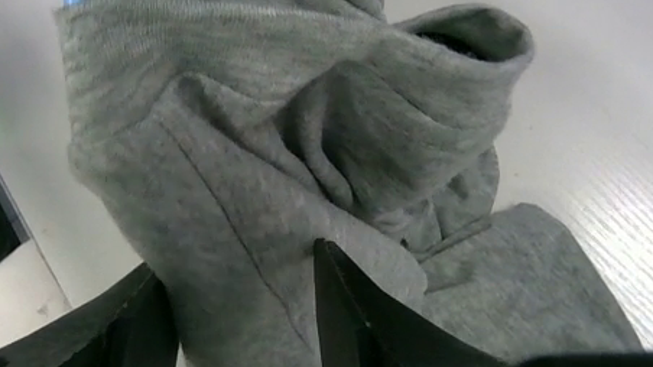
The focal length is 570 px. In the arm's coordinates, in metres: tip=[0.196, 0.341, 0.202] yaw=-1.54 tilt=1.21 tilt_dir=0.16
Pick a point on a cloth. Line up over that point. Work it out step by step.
Cloth: pixel (254, 117)
Going straight down, the gripper lands at: (248, 254)
Error right in the picture: about 0.014 m
Error up in the picture: about 0.024 m
Picture right, in the arm's axes = (cos(yaw), sin(yaw)) = (cos(-1.54), sin(-1.54)) = (0.031, -1.000)
Picture up, in the arm's axes = (-sin(yaw), cos(yaw)) = (1.000, 0.031)
Move = error right * picture right + error up * picture up = 0.014 * (0.031, -1.000) + 0.024 * (1.000, 0.031) = (0.024, -0.013) m
Target = tip + move = (0.196, 0.341) + (0.024, -0.013) = (0.220, 0.328) m
Distance to move = sqrt(0.024^2 + (-0.013)^2) = 0.027 m
Lined up to begin with (within 0.02 m)? 0.027 >= 0.02, so no
